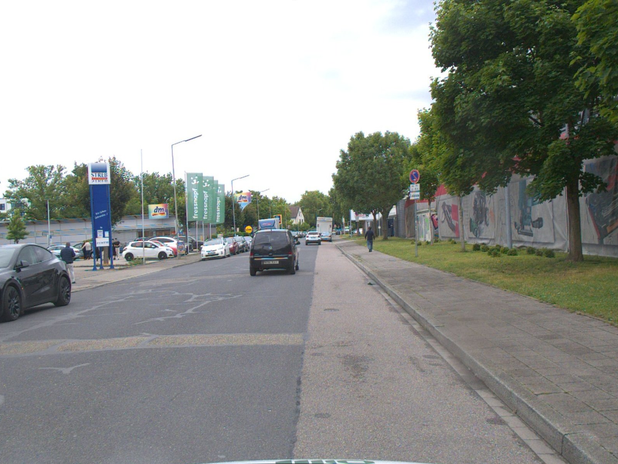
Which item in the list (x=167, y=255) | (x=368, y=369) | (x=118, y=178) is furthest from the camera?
(x=167, y=255)

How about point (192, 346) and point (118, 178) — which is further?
point (118, 178)

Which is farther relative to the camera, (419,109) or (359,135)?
(359,135)

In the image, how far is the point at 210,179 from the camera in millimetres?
57406

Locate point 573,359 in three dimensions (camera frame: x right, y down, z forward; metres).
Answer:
(2.79, 1.28, 6.67)

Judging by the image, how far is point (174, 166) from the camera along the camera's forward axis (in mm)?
47472

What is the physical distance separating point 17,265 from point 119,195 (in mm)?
28660

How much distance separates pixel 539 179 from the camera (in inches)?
609

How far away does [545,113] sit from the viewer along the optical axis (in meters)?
14.8

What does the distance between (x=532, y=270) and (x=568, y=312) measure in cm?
722

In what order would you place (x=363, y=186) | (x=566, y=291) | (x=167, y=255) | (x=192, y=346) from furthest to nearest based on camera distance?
(x=363, y=186) > (x=167, y=255) > (x=566, y=291) > (x=192, y=346)

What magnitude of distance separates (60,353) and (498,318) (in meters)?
6.38

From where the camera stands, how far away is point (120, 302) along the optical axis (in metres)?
15.5

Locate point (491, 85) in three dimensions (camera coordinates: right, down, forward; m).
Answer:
(4.41, -3.37, 15.16)

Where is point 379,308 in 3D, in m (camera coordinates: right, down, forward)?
(1.42, 1.47, 12.64)

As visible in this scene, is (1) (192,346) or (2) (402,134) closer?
(1) (192,346)

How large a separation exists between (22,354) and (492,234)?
28.6 metres

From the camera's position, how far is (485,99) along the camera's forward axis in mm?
15911

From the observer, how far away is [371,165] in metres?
59.2

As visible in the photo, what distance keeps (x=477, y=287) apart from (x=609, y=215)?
834 centimetres

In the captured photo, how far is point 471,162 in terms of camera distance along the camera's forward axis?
692 inches

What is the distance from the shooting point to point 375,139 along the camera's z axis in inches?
2400

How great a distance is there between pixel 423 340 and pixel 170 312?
5531 millimetres
